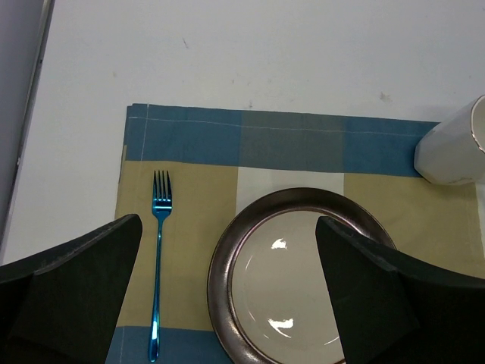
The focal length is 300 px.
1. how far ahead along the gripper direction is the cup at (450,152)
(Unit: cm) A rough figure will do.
15 cm
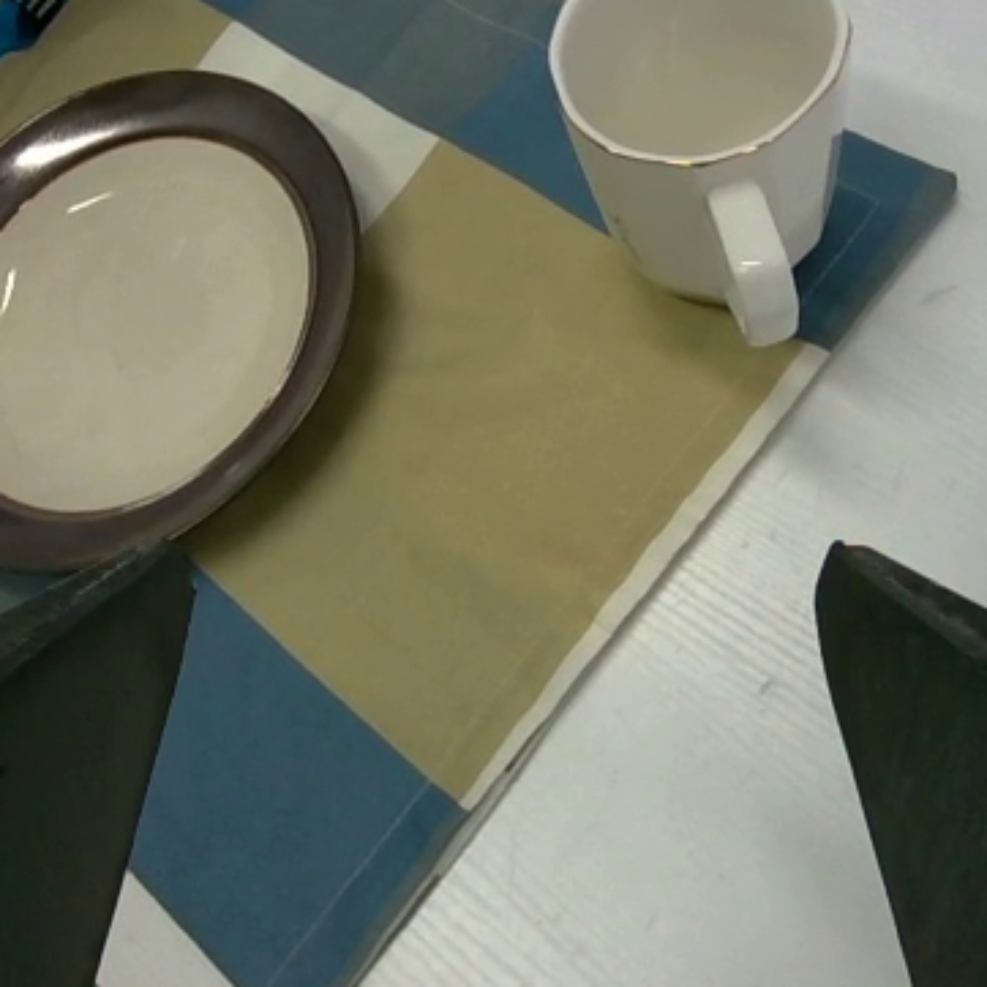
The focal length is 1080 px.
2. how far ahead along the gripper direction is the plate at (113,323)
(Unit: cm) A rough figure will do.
24 cm
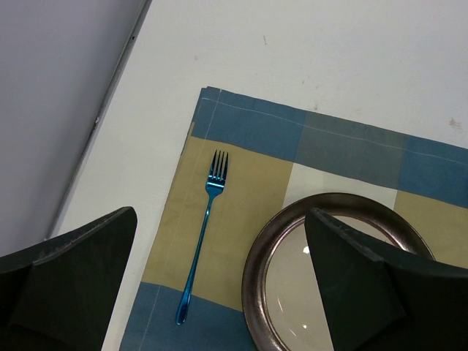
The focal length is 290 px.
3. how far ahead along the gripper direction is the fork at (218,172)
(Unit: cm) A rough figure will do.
16 cm
